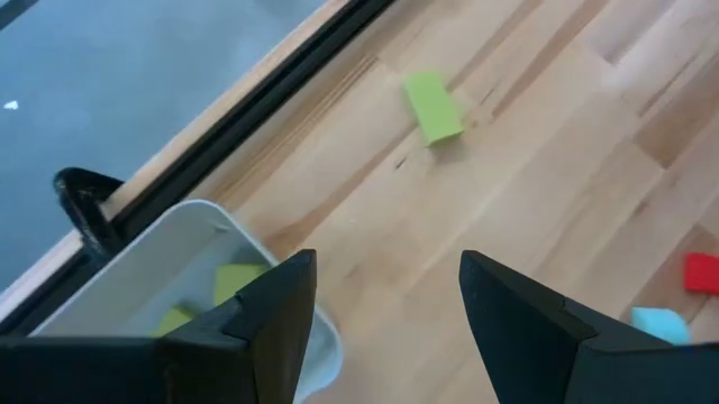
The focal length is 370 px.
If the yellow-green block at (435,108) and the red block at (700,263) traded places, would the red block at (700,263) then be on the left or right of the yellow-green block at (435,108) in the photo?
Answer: left
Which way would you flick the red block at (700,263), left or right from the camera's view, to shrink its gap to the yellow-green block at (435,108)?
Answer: left
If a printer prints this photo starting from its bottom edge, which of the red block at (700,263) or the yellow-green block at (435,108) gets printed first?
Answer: the red block
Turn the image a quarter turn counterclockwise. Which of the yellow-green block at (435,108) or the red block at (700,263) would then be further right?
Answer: the red block
